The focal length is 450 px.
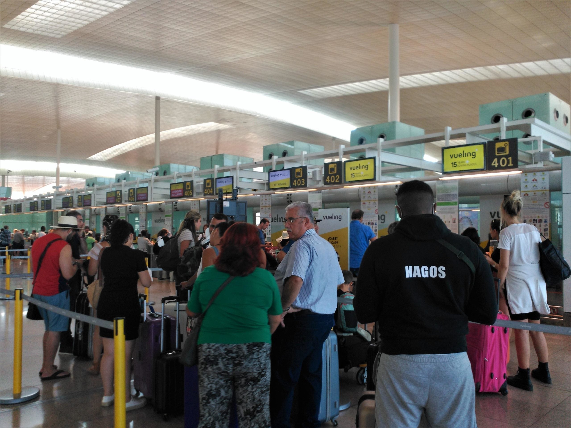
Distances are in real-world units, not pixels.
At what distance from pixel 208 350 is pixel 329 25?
1298 cm

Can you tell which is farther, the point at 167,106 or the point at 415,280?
the point at 167,106

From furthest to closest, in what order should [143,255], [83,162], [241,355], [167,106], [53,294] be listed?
[83,162] > [167,106] > [53,294] > [143,255] > [241,355]

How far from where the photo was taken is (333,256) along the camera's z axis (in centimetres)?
347

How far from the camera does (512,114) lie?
26.4 ft

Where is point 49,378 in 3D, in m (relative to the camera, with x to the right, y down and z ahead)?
(-2.55, 1.78, 4.82)

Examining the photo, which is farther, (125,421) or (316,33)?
(316,33)

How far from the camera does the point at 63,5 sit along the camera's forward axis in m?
12.7

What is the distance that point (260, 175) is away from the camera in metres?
12.3

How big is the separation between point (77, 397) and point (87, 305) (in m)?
1.63

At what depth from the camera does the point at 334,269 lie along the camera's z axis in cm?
345

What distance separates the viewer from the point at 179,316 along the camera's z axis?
14.7ft

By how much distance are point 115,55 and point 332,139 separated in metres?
16.6

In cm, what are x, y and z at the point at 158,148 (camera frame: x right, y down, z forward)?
(-559, -287, 1953)

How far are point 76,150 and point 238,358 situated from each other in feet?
120

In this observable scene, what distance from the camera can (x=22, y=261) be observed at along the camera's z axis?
24.2 meters

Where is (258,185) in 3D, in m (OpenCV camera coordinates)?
(-0.76, -0.81, 12.66)

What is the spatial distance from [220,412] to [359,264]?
5.84 m

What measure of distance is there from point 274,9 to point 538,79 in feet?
38.8

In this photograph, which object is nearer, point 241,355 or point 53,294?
point 241,355

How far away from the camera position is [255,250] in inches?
104

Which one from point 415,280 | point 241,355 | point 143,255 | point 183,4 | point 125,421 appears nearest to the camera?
point 415,280

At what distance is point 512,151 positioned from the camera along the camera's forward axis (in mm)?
6668
